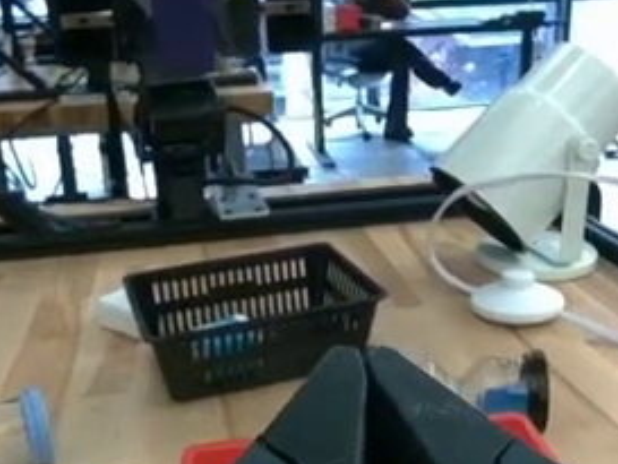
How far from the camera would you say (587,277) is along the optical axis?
612mm

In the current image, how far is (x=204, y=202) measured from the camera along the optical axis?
2.454 feet

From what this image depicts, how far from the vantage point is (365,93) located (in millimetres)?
3804

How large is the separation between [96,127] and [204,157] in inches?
42.04

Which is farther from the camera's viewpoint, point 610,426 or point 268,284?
point 268,284

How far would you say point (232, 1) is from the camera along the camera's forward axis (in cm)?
47.3

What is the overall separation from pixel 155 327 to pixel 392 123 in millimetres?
3385

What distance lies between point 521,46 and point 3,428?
420.7 centimetres

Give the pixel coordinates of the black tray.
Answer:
(252, 313)

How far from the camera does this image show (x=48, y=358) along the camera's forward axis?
0.52 meters

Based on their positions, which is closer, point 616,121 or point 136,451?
point 136,451

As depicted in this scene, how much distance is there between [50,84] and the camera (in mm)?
1850

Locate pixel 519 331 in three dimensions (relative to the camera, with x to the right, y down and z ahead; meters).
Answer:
(0.151, 0.072, 0.528)

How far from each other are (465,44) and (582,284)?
3.74 metres

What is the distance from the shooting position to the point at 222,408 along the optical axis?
44.7cm

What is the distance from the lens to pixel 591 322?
1.725 ft

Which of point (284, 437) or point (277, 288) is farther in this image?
point (277, 288)

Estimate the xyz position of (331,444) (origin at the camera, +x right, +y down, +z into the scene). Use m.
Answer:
(0.002, 0.021, 0.073)
